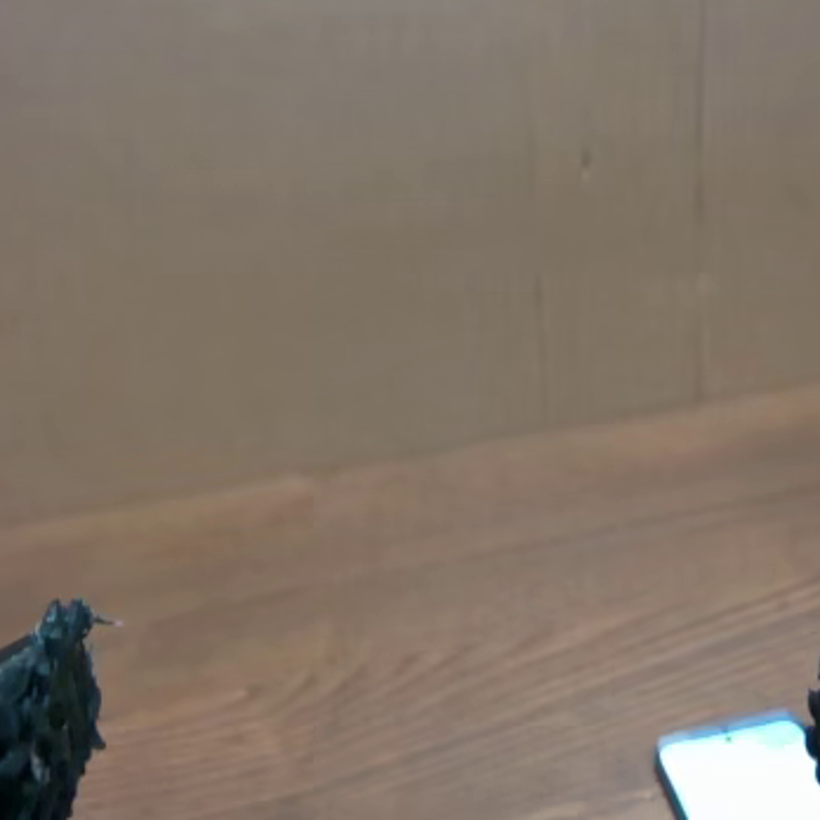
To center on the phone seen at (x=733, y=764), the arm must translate right.
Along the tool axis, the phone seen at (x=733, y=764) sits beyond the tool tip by 18.1cm.
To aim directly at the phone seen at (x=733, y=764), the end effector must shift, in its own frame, down.
